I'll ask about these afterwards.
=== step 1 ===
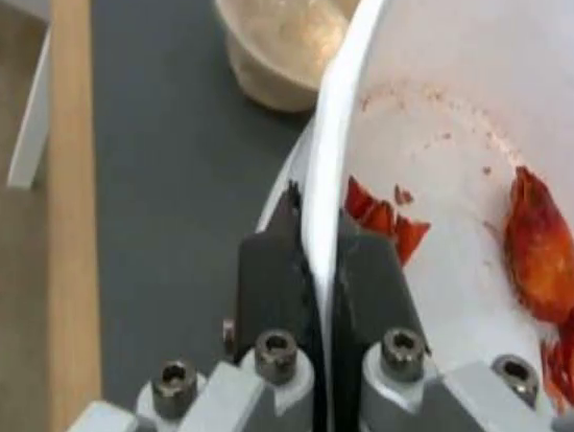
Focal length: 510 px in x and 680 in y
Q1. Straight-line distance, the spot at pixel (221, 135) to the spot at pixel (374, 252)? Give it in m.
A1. 0.442 m.

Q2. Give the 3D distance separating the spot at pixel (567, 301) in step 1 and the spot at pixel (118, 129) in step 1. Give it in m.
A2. 0.384 m.

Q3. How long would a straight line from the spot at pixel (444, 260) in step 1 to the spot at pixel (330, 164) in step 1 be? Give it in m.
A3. 0.110 m.

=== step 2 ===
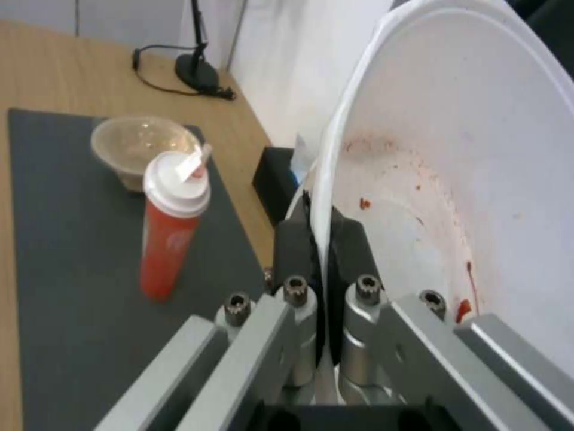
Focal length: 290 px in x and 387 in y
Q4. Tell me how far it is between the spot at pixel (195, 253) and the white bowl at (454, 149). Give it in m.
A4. 0.484 m.

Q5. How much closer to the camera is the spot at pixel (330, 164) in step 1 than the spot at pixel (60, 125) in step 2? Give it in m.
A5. 0.471 m.

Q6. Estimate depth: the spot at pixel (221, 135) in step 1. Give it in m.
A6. 0.536 m.

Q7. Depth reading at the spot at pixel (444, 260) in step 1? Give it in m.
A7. 0.208 m.

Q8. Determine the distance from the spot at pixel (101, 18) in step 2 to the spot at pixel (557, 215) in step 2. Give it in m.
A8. 1.429 m.

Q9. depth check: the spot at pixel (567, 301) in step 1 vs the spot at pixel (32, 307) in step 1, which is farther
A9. The spot at pixel (32, 307) in step 1.

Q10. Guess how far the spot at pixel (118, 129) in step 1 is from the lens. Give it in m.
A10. 0.470 m.

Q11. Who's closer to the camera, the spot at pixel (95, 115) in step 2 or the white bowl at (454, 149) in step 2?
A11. The white bowl at (454, 149) in step 2.

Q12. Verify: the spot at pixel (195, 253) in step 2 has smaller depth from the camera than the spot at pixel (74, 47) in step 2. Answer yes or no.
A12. Yes.

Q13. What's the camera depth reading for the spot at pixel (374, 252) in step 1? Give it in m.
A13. 0.110 m.

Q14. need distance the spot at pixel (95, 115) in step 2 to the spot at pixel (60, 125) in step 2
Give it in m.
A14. 0.079 m.

